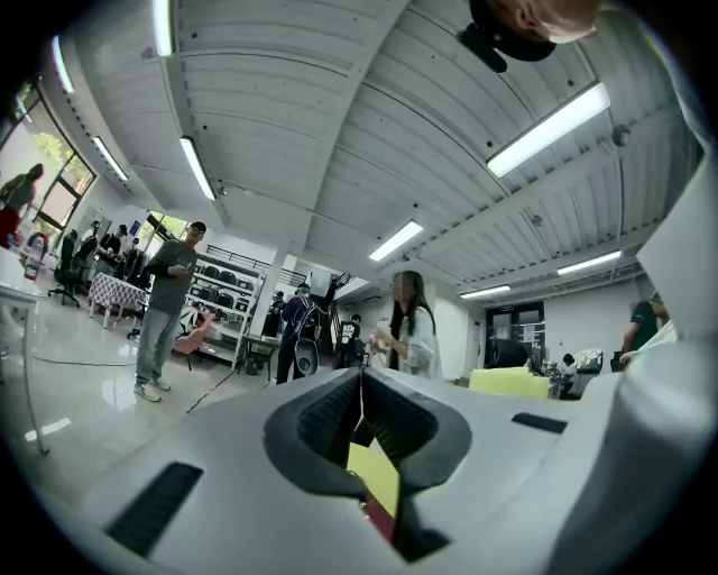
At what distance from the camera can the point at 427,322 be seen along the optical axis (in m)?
0.88

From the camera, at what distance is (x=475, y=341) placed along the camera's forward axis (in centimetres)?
427.1

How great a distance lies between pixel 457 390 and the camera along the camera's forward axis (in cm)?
7.1

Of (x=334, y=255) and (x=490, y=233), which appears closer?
(x=490, y=233)

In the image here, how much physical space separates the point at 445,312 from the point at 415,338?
3647 mm

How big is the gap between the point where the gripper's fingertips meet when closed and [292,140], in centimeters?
225.2

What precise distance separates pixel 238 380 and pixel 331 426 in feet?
9.62

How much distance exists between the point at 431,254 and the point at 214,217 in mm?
4403

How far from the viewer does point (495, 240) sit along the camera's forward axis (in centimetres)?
225.0

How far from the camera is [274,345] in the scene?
2.56 meters

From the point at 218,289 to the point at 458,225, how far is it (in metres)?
4.26

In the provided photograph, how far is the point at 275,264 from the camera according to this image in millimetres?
3445

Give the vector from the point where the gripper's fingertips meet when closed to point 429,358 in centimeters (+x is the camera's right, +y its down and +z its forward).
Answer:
(36.1, 32.7, 70.3)

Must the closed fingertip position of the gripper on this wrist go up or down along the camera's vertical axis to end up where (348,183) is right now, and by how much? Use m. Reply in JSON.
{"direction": "up", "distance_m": 1.368}

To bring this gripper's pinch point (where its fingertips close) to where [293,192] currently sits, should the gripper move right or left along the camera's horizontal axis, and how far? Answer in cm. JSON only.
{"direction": "left", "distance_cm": 97.4}

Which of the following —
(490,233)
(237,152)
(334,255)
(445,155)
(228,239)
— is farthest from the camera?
(228,239)

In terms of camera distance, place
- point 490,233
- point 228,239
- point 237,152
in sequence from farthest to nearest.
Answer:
1. point 228,239
2. point 490,233
3. point 237,152

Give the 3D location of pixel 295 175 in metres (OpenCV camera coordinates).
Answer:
(-0.836, -1.466, 1.925)

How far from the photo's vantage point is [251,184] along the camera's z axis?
2.11m

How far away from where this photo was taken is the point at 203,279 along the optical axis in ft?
8.02

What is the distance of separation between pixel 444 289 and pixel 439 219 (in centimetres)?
241.4

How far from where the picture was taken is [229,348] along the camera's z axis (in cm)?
277.8

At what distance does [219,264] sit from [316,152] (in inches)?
107.79

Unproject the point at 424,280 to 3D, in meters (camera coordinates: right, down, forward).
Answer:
(1.699, -0.164, 4.205)

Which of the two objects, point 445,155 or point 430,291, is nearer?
point 445,155

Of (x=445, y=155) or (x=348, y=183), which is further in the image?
(x=348, y=183)

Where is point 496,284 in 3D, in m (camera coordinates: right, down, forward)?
(3.137, -0.042, 3.240)
